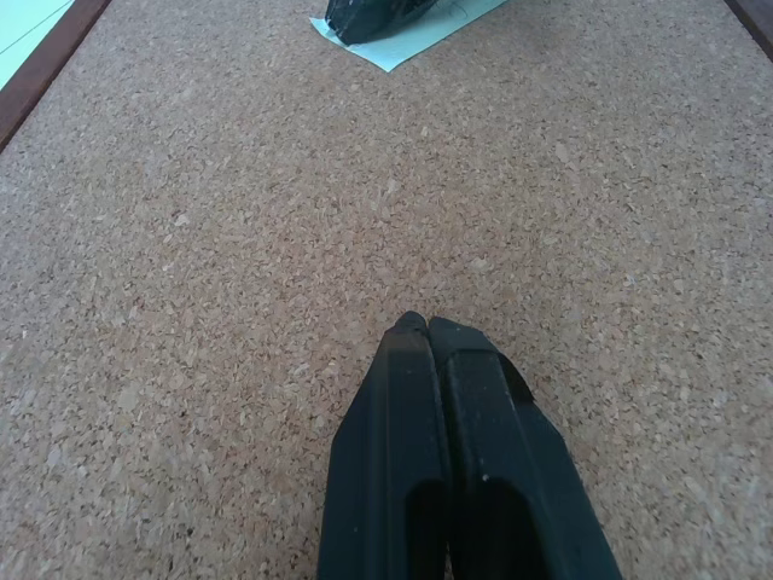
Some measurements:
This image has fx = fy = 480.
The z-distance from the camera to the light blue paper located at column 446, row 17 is 184 millimetres.
